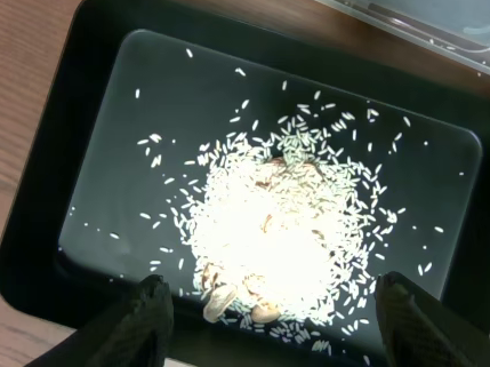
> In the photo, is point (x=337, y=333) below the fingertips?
Yes.
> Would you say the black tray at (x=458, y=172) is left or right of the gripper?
Right.
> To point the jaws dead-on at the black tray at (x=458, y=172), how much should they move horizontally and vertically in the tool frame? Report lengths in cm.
12.3 cm right, then 4.0 cm down.
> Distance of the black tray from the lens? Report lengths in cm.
24.1 cm.
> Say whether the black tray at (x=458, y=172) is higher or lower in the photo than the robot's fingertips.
Higher.
